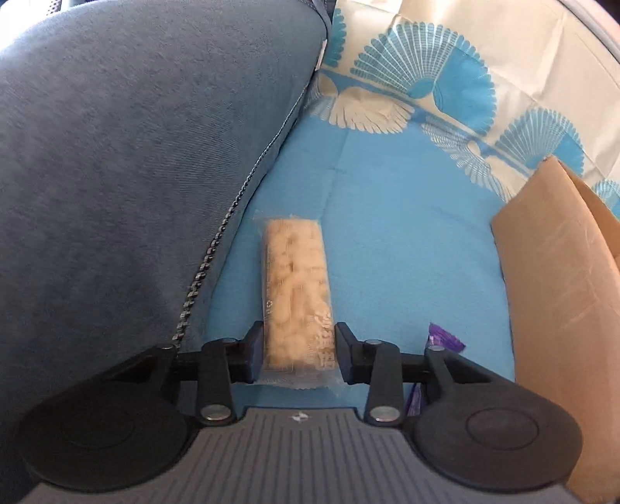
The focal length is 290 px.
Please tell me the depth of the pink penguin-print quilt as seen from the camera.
I can't answer that: there isn't a pink penguin-print quilt in the photo.
